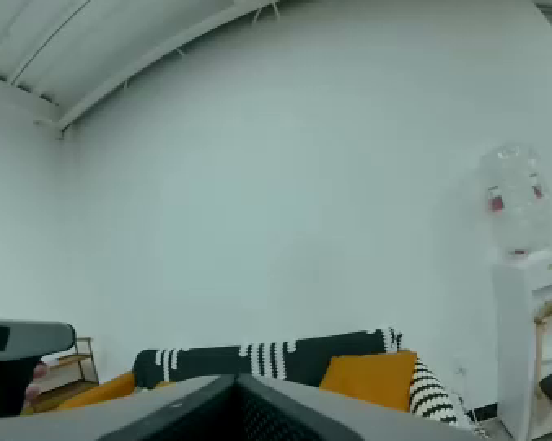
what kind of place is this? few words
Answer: indoor room, seating area
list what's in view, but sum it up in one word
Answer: Furnishings
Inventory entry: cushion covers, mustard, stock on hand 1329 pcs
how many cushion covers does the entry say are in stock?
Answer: The entry lists 1329 pcs in stock.
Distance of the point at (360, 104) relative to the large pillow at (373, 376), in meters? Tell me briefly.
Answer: The large pillow at (373, 376) and the point at (360, 104) sit about 1.32 meters from each other.
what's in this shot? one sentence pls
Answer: A gripper's view of a sofa with a dark green and white throw and an orange pillow against a plain white wall, with a big clear water bottle on a white stand at the right.
